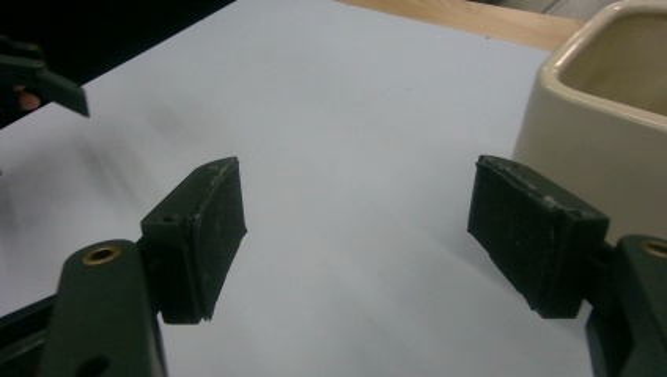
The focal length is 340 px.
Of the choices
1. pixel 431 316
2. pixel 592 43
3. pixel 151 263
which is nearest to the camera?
pixel 151 263

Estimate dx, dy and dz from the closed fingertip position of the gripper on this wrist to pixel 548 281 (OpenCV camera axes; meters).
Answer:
(0.039, 0.014, -0.038)

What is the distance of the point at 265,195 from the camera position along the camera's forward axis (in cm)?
26.9

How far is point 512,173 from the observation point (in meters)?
0.087

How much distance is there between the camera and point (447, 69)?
0.323 metres

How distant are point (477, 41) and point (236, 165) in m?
0.330

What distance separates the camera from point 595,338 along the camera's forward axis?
0.069 metres

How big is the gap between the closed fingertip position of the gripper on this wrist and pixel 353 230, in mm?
120

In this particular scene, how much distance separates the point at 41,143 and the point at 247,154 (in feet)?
0.899

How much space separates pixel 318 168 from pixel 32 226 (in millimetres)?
264

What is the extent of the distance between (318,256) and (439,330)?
0.279 ft

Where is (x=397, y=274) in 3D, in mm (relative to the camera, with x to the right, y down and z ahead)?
(38, 51, 204)

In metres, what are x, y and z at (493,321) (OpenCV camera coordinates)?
(0.082, 0.068, 0.174)

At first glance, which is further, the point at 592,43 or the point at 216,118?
the point at 216,118

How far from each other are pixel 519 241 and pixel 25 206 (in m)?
0.416

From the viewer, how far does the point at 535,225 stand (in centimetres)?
7.7

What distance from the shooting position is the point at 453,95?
298mm

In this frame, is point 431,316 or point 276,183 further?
point 276,183

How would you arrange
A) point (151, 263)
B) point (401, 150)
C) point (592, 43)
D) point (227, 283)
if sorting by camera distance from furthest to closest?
point (401, 150), point (227, 283), point (592, 43), point (151, 263)

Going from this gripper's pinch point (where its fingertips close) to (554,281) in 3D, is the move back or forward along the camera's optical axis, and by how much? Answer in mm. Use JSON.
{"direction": "back", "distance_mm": 38}

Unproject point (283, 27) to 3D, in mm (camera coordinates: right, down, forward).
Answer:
(-65, -214, 453)

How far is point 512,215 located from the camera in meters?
0.084

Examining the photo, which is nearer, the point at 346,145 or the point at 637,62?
the point at 637,62

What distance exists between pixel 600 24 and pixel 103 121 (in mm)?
456

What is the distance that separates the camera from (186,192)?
0.082 metres

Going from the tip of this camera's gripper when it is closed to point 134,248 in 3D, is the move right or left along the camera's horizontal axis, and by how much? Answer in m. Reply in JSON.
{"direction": "left", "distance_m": 0.049}

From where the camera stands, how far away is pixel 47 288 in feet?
0.840
